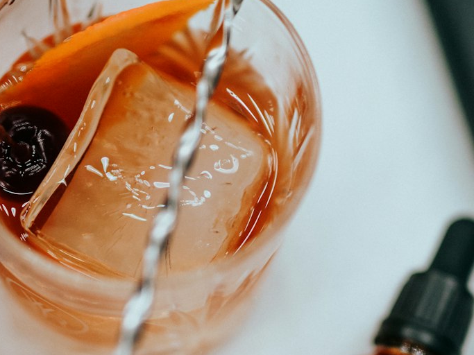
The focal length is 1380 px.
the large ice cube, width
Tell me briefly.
It measures about 4.9 centimeters.
